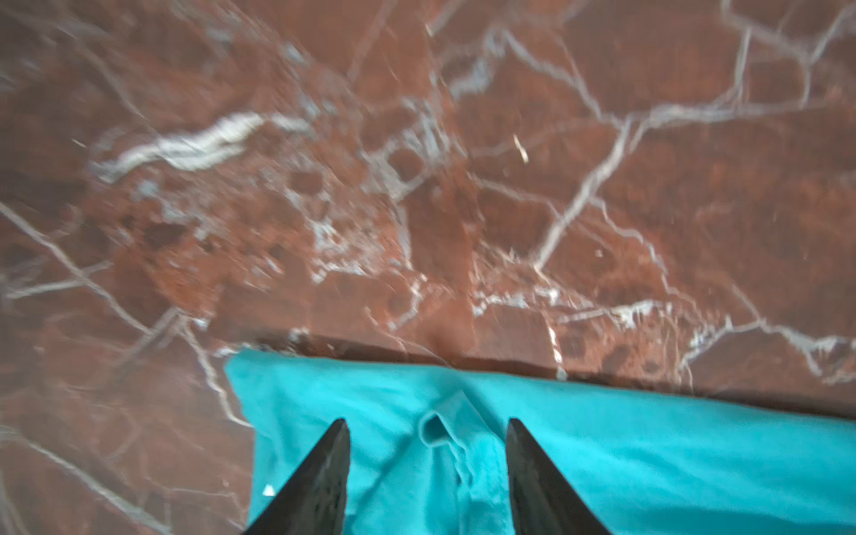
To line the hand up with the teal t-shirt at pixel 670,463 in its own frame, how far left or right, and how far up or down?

The gripper should go 13 cm to the right and 7 cm down.

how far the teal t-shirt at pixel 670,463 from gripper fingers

I'd put it at 15 cm.

